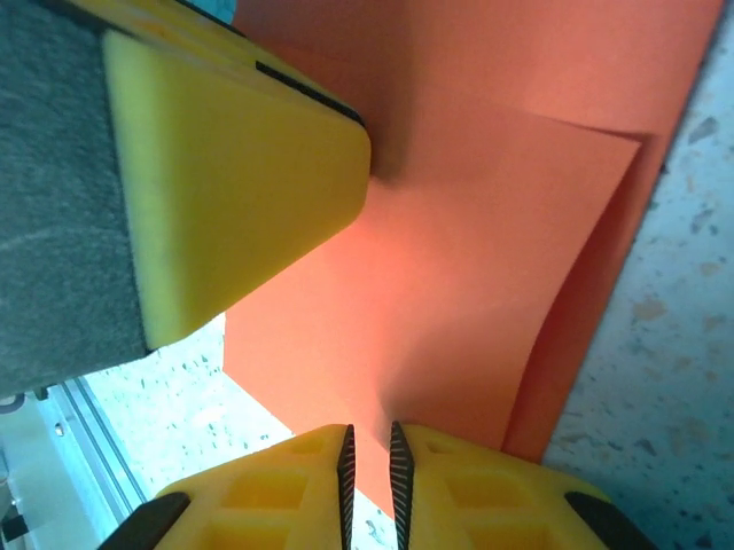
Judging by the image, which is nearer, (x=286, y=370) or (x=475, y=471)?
(x=475, y=471)

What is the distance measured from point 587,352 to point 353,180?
4.4 centimetres

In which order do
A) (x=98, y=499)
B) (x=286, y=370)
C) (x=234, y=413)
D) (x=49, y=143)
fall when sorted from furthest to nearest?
(x=98, y=499), (x=234, y=413), (x=286, y=370), (x=49, y=143)

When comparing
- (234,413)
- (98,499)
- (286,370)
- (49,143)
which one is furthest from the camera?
(98,499)

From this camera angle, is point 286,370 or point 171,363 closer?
point 286,370

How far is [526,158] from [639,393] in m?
0.036

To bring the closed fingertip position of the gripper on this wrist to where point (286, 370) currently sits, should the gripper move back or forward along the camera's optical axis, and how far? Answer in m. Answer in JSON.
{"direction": "forward", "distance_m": 0.026}

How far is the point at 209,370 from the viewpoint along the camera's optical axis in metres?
0.149

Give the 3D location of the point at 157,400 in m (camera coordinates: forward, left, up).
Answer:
(0.188, 0.089, -0.051)

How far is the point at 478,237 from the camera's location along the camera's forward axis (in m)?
0.072

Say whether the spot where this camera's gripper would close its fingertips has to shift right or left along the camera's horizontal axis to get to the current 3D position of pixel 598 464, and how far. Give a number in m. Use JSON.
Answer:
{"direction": "right", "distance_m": 0.033}

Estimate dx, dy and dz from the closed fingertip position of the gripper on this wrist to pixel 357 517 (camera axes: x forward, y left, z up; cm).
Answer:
(1.7, 0.4, -2.4)

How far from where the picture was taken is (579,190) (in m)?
0.061

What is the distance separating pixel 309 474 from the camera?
0.068m

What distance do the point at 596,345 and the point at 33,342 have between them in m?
0.070

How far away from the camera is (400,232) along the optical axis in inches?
3.26

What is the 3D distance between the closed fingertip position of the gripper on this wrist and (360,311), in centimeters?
2.8

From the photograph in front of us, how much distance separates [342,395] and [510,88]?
0.239 ft

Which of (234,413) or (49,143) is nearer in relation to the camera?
(49,143)

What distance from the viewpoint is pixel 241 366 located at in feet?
0.439

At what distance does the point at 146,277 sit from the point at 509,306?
0.052 metres

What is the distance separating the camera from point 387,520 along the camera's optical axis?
0.338ft

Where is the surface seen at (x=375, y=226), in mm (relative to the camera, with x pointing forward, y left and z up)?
(87, -1, 10)

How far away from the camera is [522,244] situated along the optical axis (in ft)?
0.223

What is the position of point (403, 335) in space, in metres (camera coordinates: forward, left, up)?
(0.088, -0.007, -0.011)

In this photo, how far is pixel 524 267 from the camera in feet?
0.225
